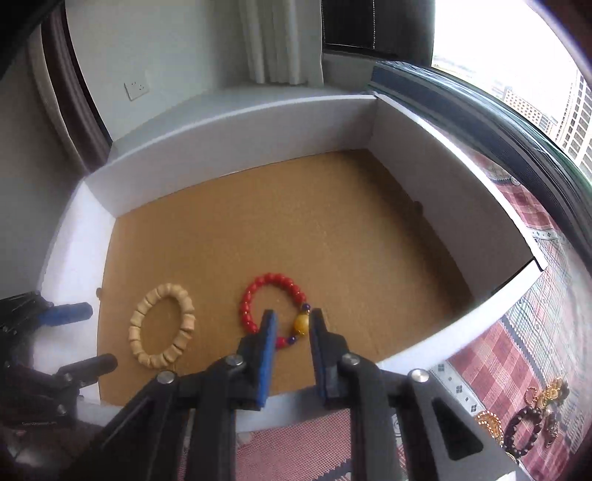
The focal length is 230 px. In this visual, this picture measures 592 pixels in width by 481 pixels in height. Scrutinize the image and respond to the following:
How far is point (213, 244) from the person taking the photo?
24.4 centimetres

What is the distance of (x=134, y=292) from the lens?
218 mm

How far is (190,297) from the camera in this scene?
0.694 ft

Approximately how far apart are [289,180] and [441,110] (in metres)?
0.417

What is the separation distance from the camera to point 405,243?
0.226 m

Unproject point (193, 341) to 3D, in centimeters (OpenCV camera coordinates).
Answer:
(-9.1, 7.9, 18.6)

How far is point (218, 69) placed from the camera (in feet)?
2.061

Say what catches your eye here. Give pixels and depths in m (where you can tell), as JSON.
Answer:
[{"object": "red bead bracelet", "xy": [259, 296]}, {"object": "dark bead bracelet", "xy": [525, 429]}, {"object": "gold chain", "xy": [488, 422]}, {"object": "amber bead", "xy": [302, 325], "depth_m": 0.183}, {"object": "white-walled cardboard box", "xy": [259, 122], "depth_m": 0.255}]

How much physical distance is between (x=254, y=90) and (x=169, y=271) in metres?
0.665

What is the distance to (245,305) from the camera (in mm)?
199

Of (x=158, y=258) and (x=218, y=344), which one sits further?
(x=158, y=258)

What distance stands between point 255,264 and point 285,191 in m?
0.108

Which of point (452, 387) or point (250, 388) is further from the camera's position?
point (452, 387)

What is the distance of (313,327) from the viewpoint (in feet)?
0.348

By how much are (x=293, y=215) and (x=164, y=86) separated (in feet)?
2.664

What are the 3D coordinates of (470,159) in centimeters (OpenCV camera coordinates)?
(34.8, -18.8, 31.0)

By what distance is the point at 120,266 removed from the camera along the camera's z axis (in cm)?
24.0

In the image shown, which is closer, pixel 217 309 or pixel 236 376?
pixel 236 376
